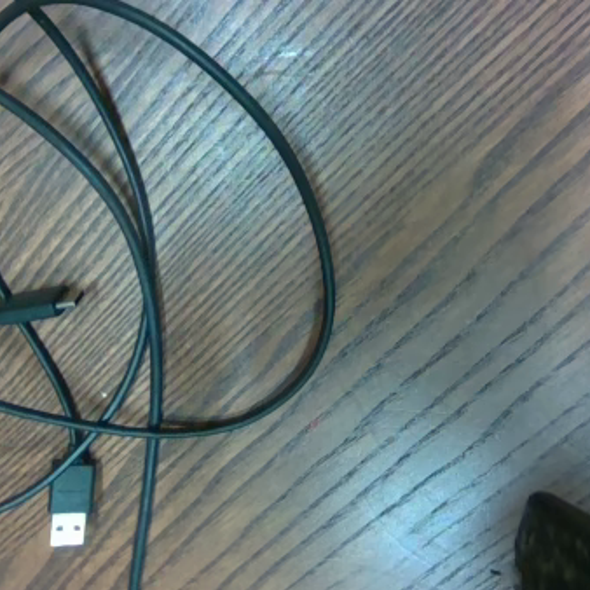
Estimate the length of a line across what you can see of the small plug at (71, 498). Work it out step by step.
Actual size: about 2.9 cm
Edge pixels: (71, 465), (71, 545)
Size in the image = 545 - 465 = 80 px
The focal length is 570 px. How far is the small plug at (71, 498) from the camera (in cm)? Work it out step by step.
Distance from the camera = focal length * actual size / size in the image = 570 * 2.9 / 80 = 20.7 cm
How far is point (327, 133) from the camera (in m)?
0.17
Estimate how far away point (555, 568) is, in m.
0.08
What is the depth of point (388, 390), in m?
0.19
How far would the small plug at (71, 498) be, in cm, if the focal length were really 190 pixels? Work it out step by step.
Distance from the camera = focal length * actual size / size in the image = 190 * 2.9 / 80 = 6.9 cm
